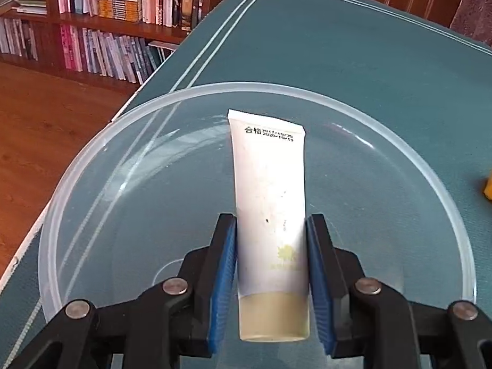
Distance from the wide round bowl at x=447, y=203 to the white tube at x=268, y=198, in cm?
12.6 cm.
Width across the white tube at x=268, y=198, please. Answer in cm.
2.4 cm.
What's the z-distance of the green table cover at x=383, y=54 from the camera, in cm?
38.2 cm.
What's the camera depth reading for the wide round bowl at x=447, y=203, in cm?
17.7 cm.
